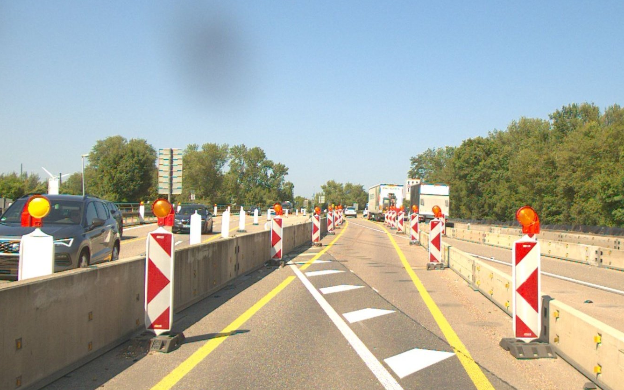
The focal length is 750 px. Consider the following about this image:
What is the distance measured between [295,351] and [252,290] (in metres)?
6.00

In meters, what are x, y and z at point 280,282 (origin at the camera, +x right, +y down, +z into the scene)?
(-0.65, 1.73, 15.75)

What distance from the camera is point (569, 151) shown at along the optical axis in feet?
206

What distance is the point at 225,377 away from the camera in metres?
6.80

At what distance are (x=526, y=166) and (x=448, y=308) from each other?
199 feet

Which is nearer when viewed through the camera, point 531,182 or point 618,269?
point 618,269

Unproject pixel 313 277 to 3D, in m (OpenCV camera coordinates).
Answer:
(0.03, 1.76, 16.90)

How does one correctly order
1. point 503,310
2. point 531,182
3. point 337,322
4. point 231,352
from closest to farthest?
point 231,352 < point 337,322 < point 503,310 < point 531,182

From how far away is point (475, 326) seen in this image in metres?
9.99

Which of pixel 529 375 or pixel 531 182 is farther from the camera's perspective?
pixel 531 182

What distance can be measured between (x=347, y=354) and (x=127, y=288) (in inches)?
99.5

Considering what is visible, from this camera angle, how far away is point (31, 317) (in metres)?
6.05

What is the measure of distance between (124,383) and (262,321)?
3.92 metres

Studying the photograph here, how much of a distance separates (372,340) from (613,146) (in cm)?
5283

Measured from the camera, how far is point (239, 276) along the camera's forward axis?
15.6 m

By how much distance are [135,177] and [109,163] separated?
9.42ft

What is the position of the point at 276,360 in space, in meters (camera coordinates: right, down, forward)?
(-0.35, 1.59, 7.61)

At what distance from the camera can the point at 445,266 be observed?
19.9m

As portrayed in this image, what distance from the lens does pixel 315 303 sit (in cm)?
1216

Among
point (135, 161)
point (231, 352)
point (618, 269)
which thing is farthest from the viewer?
point (135, 161)

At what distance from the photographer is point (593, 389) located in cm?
642

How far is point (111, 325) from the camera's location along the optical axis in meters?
7.91
